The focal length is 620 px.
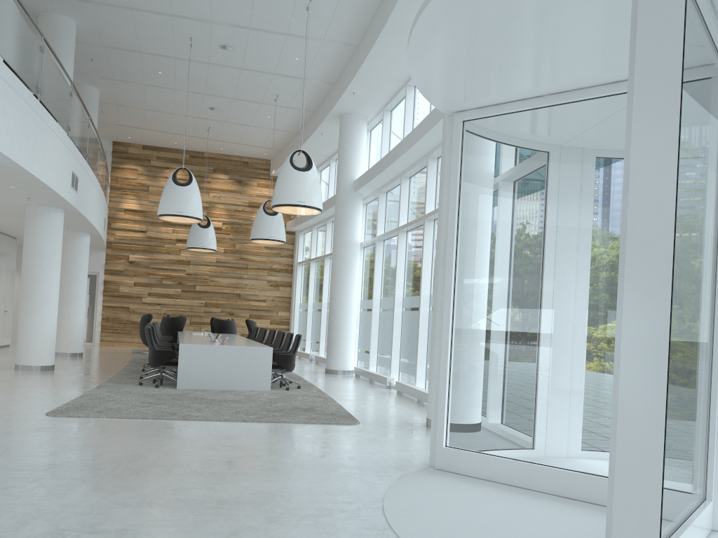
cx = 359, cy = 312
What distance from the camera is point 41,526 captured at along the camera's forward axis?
11.4 ft

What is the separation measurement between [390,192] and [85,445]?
9546mm

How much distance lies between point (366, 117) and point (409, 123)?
2.59 m

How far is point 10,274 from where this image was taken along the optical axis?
17.4 metres

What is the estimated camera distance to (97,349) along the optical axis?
18.6 meters

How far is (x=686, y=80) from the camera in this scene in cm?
241

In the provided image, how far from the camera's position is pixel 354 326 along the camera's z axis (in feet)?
48.3

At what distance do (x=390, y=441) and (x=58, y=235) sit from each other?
8429mm

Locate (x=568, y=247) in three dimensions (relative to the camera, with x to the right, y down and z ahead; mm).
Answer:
(1619, -499, 4808)

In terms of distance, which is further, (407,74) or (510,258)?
(407,74)

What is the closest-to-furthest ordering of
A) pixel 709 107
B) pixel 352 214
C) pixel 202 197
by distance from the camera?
pixel 709 107
pixel 352 214
pixel 202 197

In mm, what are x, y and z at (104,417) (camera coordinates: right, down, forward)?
(-2860, 1192, 6997)

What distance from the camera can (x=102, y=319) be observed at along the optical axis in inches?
795

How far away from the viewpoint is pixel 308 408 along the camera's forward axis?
8.55m

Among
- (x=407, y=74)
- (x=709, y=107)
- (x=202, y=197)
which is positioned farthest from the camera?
(x=202, y=197)

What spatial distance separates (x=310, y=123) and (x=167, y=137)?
545cm

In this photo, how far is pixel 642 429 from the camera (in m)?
2.42

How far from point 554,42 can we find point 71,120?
978 centimetres

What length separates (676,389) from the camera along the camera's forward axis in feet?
7.81

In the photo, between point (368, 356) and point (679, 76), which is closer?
point (679, 76)

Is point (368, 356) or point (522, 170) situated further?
point (368, 356)

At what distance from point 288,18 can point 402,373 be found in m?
6.95

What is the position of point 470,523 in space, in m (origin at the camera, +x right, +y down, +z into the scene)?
(0.70, 1.34, 3.94)
